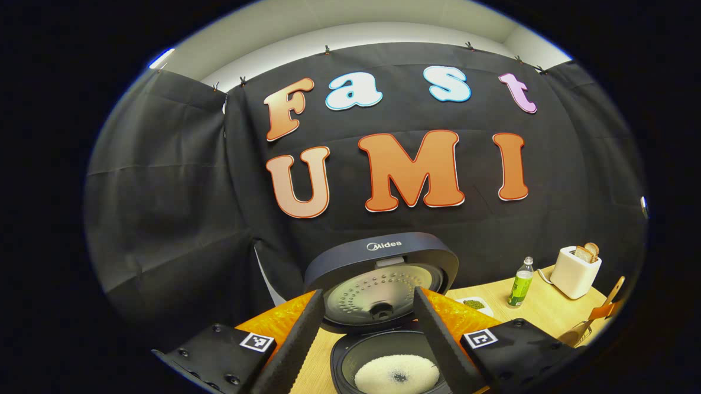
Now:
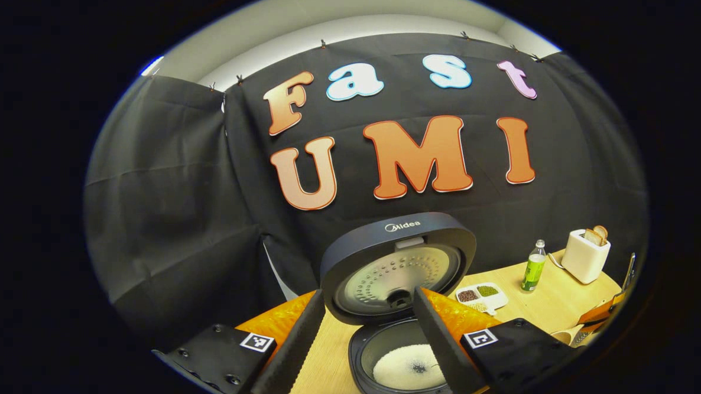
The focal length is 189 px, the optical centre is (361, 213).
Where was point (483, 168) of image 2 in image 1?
[475, 184]
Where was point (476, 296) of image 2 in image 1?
hidden
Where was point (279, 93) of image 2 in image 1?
[280, 98]
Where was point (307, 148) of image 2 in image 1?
[303, 156]
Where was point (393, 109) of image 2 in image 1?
[390, 121]
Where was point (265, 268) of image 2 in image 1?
[254, 272]
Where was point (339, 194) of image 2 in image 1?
[331, 204]
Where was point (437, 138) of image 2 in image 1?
[431, 153]
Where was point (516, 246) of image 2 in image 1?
[504, 261]
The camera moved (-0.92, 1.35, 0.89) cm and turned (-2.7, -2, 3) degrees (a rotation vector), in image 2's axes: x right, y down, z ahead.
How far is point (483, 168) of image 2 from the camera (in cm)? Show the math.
Same point in image 1: (475, 184)
Lens distortion: too large to triangulate
Depth: about 54.5 cm
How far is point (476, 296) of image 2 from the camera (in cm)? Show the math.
Same point in image 1: hidden, so can't triangulate
Depth: about 47.6 cm
